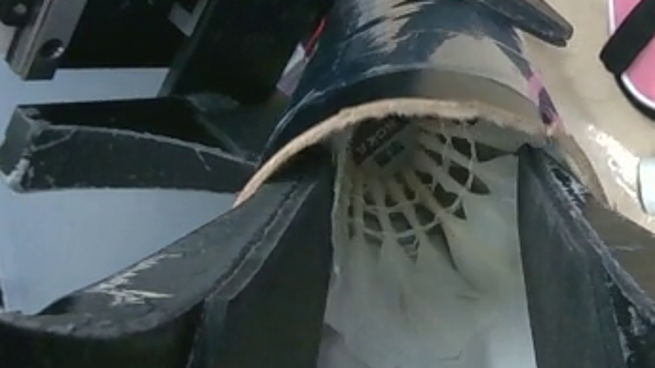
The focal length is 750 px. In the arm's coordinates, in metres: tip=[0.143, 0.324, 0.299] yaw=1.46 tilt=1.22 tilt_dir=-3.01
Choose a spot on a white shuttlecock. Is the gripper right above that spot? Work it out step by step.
White shuttlecock: pixel (424, 312)
Going straight down, the gripper lands at: (474, 176)
Gap right in the picture ≈ -0.009 m
Gap up in the picture ≈ -0.029 m
Picture right, in the arm's axes = (cos(yaw), sin(yaw)) = (cos(1.46), sin(1.46)) = (0.111, 0.994)
Picture up, in the arm's axes = (-sin(yaw), cos(yaw)) = (-0.994, 0.111)
Move = gap right × picture right + gap up × picture up = -0.009 × (0.111, 0.994) + (-0.029) × (-0.994, 0.111) = (0.028, -0.012) m
Goal = tip + move = (0.143, 0.324) + (0.028, -0.012) = (0.171, 0.312) m
Distance to move = √(0.028² + (-0.012)²) = 0.030 m
Lined up (within 0.02 m)? 0.030 ≥ 0.02, so no
